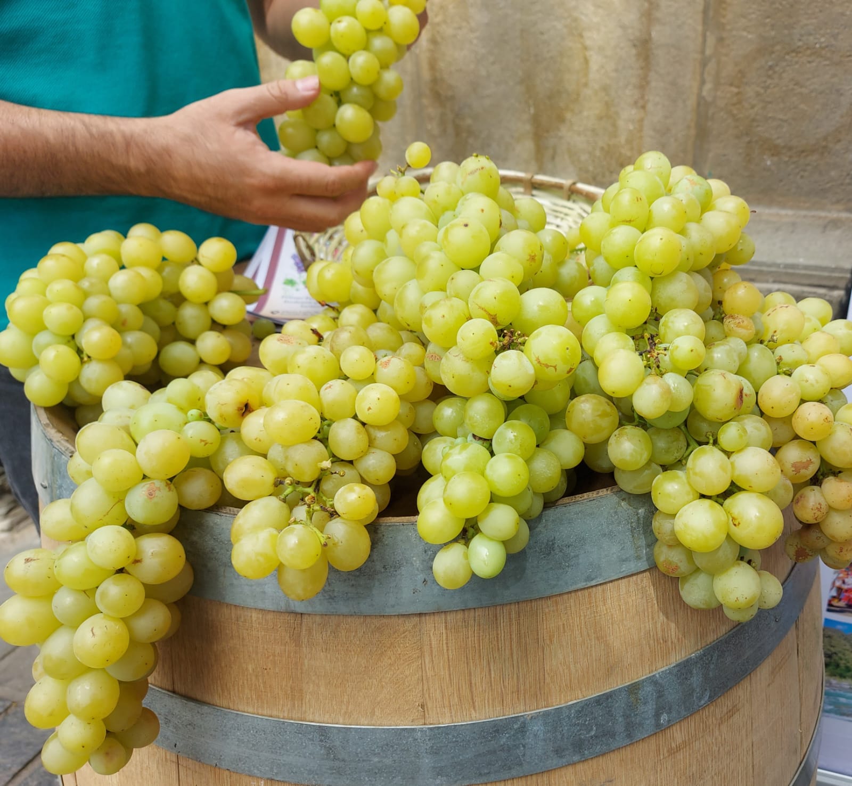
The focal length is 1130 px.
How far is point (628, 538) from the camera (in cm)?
56.4
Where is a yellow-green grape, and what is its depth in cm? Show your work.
Location: (157, 558)
Edges: (130, 573), (182, 546)
Size in pixels = sqrt((182 - 130)**2 + (573 - 546)**2) = 59 px
Real size ~ 2.8 cm
Distance from the camera = focal length * real size / size in pixels = 1130 * 2.8 / 59 = 53.6 cm
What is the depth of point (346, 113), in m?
0.80
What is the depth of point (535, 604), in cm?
55.8
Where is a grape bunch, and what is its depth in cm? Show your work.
Location: (469, 347)
Edges: (425, 146), (504, 565)
Size in pixels = sqrt((504 - 425)**2 + (565 - 146)**2) = 426 px
Real size ~ 21.0 cm
Distance from the camera = focal length * real size / size in pixels = 1130 * 21.0 / 426 = 55.7 cm
